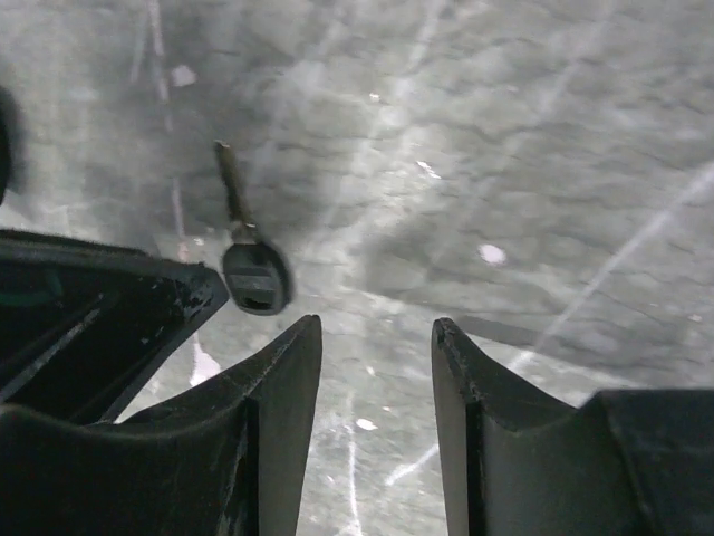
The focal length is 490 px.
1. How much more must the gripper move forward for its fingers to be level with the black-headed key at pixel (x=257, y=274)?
2.7 cm
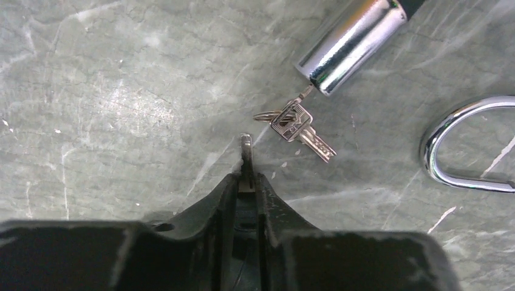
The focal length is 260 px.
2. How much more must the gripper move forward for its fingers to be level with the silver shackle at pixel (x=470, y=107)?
1.2 cm
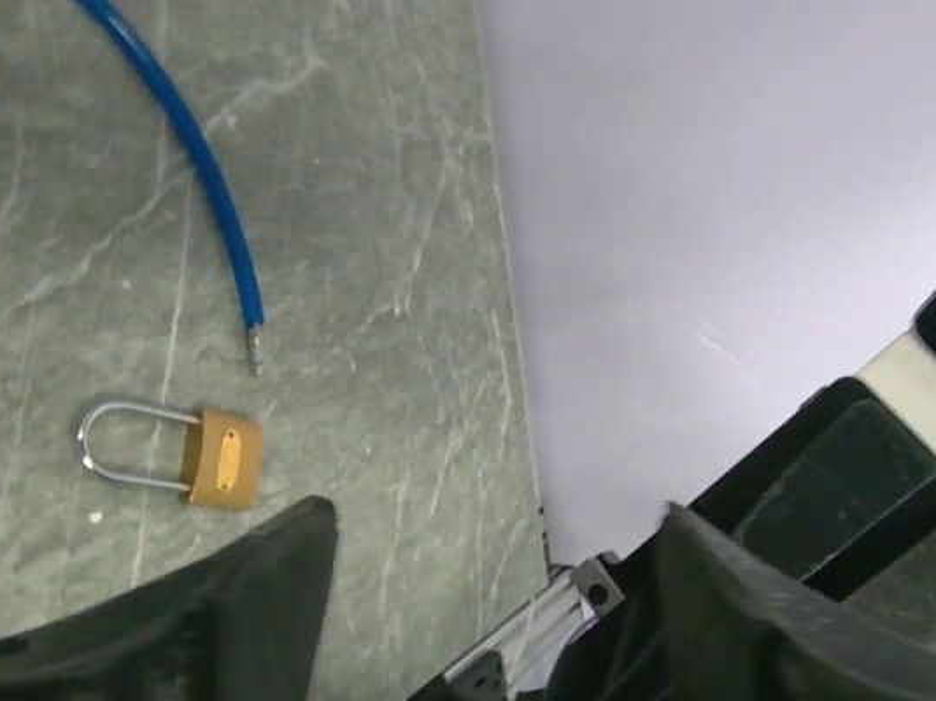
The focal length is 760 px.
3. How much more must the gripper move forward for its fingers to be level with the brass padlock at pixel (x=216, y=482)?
18.0 cm
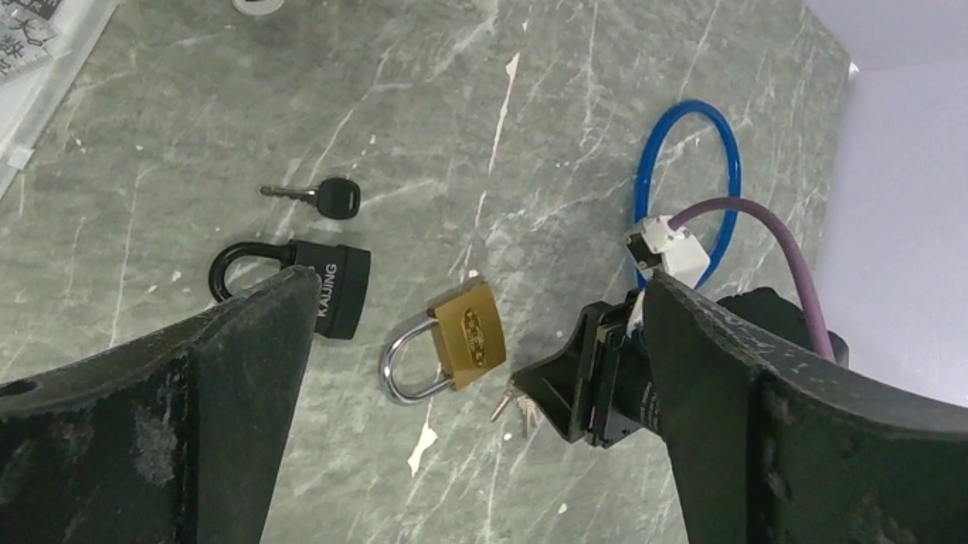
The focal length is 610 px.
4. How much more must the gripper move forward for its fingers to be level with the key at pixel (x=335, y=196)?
16.8 cm
